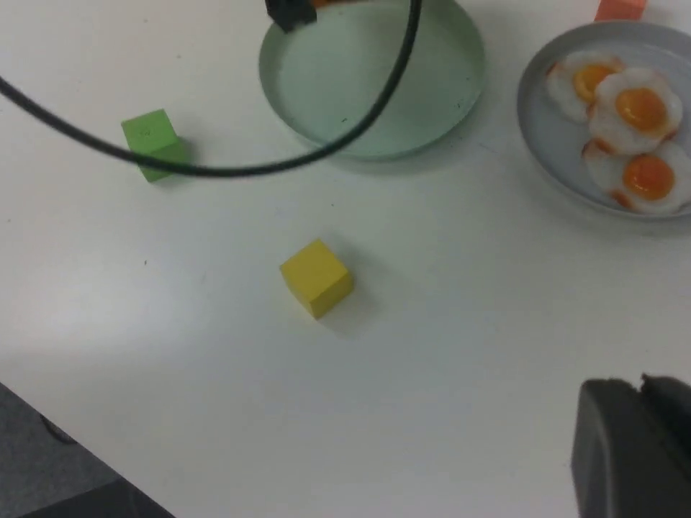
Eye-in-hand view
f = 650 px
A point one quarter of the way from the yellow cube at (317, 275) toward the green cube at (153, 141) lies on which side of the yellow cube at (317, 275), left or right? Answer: left
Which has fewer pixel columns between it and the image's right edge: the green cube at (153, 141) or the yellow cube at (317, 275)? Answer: the yellow cube
